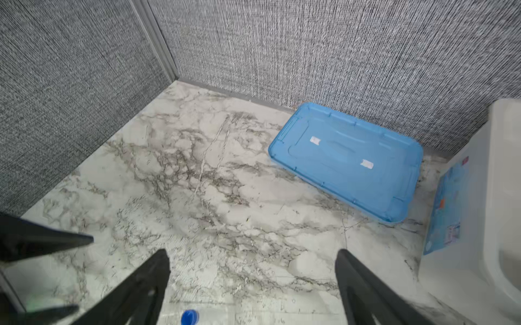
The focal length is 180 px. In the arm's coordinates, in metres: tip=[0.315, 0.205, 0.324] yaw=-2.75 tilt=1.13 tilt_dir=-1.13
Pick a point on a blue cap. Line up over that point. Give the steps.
Blue cap: pixel (188, 313)
Spot straight below the gripper: (268, 294)
Error right in the image ≈ -0.087 m
Error up in the image ≈ -0.022 m
Image right, in the arm's axes = (cos(yaw), sin(yaw)) = (cos(-2.75), sin(-2.75)) = (-0.924, -0.382)
Image up, in the arm's axes = (-sin(yaw), cos(yaw)) = (0.382, -0.924)
Move = error right * image right + error up * image up = -0.087 * (-0.924, -0.382) + (-0.022) * (0.382, -0.924) = (0.072, 0.054) m
Goal = tip + move = (0.315, 0.205) + (0.072, 0.054) = (0.387, 0.259) m
Length of the move = sqrt(0.072^2 + 0.054^2) = 0.090 m
Lined up before moving (within 0.02 m)? 0.090 >= 0.02, so no
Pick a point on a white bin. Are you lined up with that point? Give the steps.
White bin: pixel (469, 274)
Spot straight below the gripper: (268, 294)
Error right in the image ≈ 0.250 m
Error up in the image ≈ 0.009 m
Image right, in the arm's axes = (cos(yaw), sin(yaw)) = (cos(-2.75), sin(-2.75)) = (-0.924, -0.382)
Image up, in the arm's axes = (-sin(yaw), cos(yaw)) = (0.382, -0.924)
Move = error right * image right + error up * image up = 0.250 * (-0.924, -0.382) + 0.009 * (0.382, -0.924) = (-0.228, -0.104) m
Goal = tip + move = (0.315, 0.205) + (-0.228, -0.104) = (0.087, 0.101) m
Length of the move = sqrt((-0.228)^2 + (-0.104)^2) = 0.251 m
Lined up (within 0.02 m)? 0.251 >= 0.02, so no
